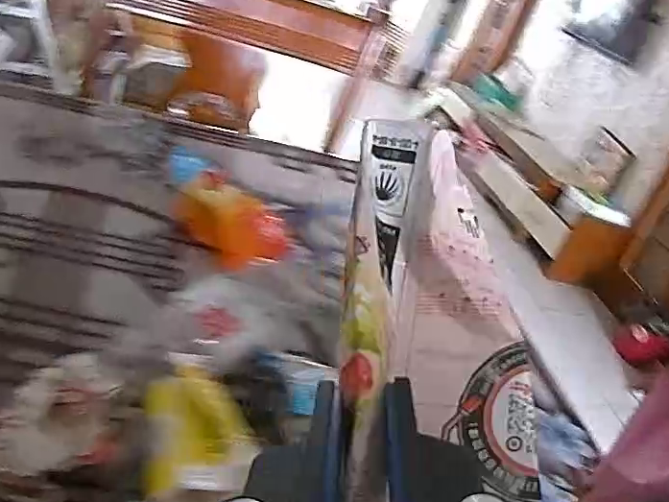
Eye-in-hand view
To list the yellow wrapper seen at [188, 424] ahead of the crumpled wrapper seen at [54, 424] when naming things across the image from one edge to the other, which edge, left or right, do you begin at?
Right.

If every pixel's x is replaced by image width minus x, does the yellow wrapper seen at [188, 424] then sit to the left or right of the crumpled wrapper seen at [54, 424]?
Left.

